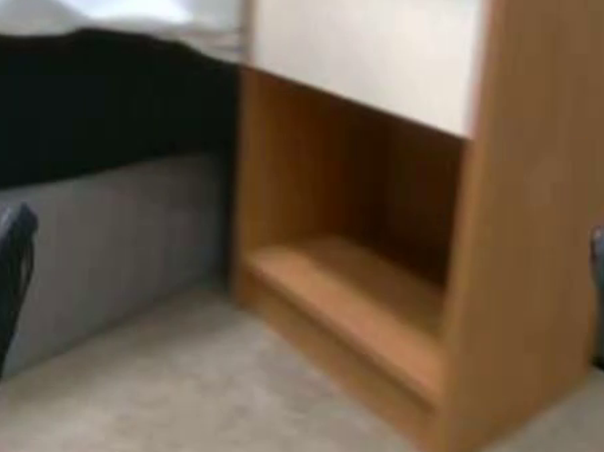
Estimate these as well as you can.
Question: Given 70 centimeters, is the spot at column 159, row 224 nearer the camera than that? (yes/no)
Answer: No

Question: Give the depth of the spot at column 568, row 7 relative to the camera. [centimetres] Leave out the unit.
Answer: 67.0

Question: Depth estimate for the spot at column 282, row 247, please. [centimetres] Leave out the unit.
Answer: 99.9

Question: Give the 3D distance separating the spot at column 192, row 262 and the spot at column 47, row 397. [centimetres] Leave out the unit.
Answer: 31.6

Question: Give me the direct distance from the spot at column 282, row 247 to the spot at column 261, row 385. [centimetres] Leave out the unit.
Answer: 22.6

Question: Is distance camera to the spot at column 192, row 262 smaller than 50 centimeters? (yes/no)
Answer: No

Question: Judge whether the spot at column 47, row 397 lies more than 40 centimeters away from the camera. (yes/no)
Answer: Yes

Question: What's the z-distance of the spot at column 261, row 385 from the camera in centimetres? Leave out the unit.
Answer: 81.2

